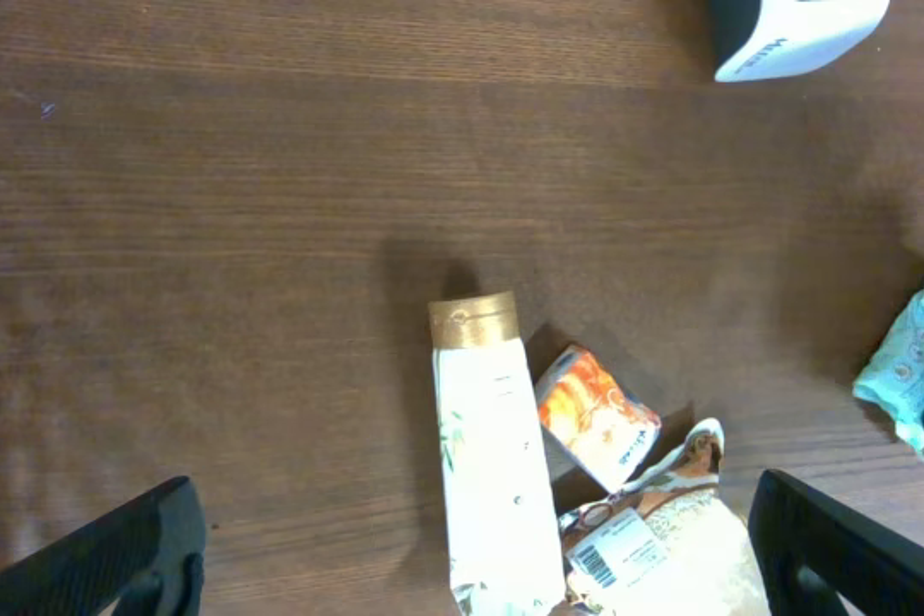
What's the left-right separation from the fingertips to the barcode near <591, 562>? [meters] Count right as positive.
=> 0.064
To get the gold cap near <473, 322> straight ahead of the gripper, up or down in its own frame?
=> down
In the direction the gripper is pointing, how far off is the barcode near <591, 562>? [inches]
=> 6.0
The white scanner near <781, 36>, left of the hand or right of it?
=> right
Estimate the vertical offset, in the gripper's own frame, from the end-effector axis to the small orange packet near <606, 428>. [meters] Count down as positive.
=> 0.133
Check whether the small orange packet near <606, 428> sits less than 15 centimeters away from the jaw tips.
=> No
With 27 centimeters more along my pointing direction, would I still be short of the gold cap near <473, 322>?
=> No
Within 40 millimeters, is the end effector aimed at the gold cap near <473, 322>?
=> No
